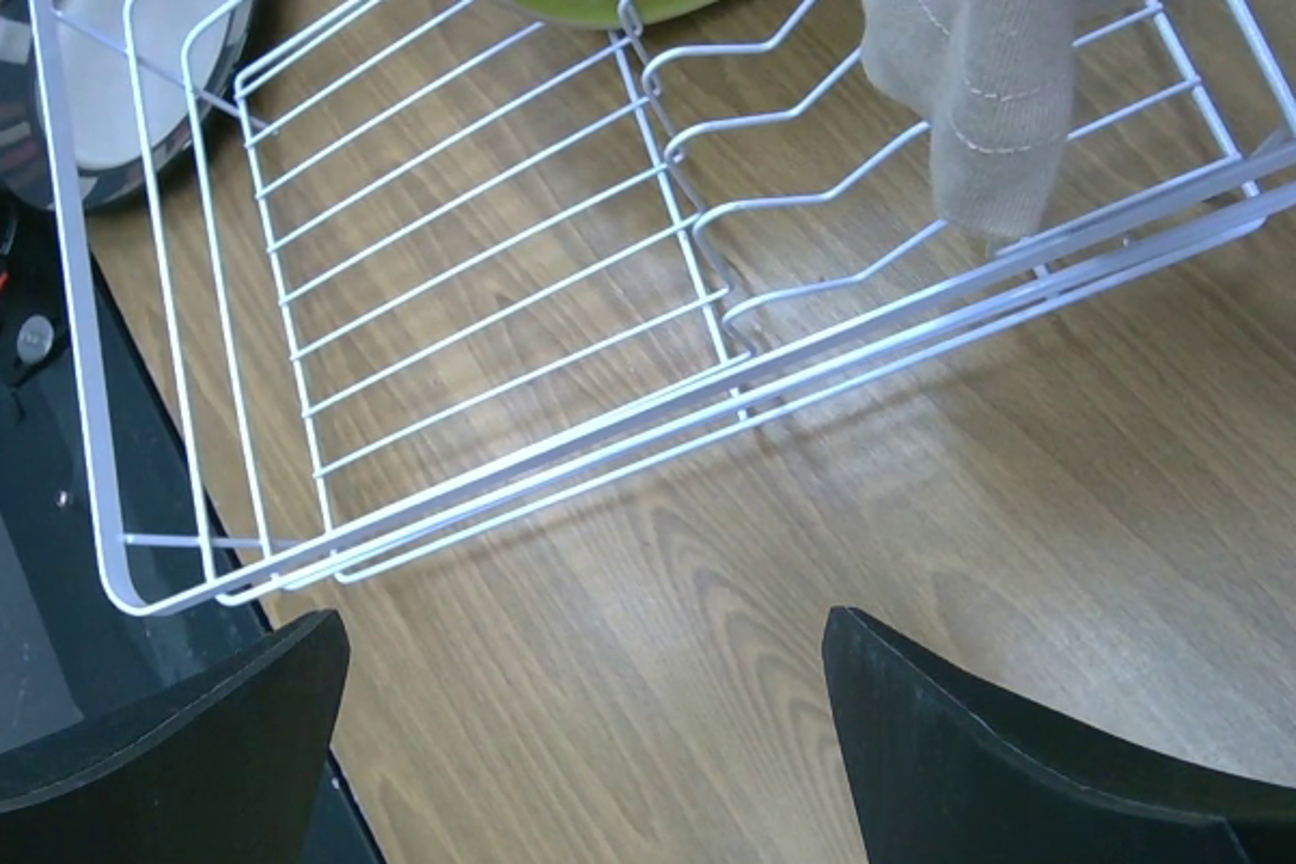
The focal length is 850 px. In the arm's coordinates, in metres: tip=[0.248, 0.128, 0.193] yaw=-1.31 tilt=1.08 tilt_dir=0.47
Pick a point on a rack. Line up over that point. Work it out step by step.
Rack: at (423, 457)
Where the gripper would land: (777, 645)
Offset right in the image ≈ -0.154 m
Offset up in the image ≈ 0.086 m
Image right, in the arm's axes = (cos(yaw), sin(yaw)) = (cos(-1.31), sin(-1.31)) = (0.258, -0.966)
Image up, in the arm's axes = (-sin(yaw), cos(yaw)) = (0.966, 0.258)
Move = offset right × image right + offset up × image up = -0.154 × (0.258, -0.966) + 0.086 × (0.966, 0.258) = (0.043, 0.171) m
New position = tip + move = (0.248, 0.128) + (0.043, 0.171) = (0.291, 0.299) m
Length of the move = √(0.043² + 0.171²) = 0.176 m
Already lined up (within 0.02 m)? 0.176 ≥ 0.02, so no
